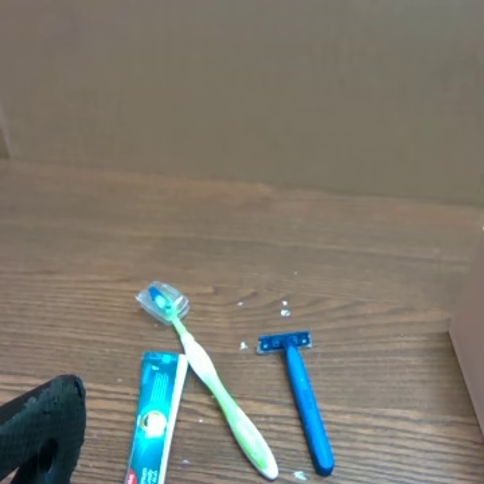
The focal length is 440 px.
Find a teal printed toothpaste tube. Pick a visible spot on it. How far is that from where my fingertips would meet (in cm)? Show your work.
Where the fingertips would meet: pixel (298, 398), depth ≈ 9.5 cm
Teal printed toothpaste tube: pixel (164, 365), depth ≈ 30.3 cm
Ahead = object depth - fingertip depth = 30.3 - 9.5 = 20.8 cm
Right of the fingertips ≈ -9.5 cm
Down from the fingertips ≈ 5.1 cm
Straight-line distance = sqrt(ahead^2 + right^2 + down^2) = sqrt(20.8^2 + (-9.5)^2 + 5.1^2) = 23.4 cm
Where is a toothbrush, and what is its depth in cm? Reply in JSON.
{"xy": [159, 303], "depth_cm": 34.7}
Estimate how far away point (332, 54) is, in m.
0.53
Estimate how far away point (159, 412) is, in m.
0.27
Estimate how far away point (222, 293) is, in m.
0.39
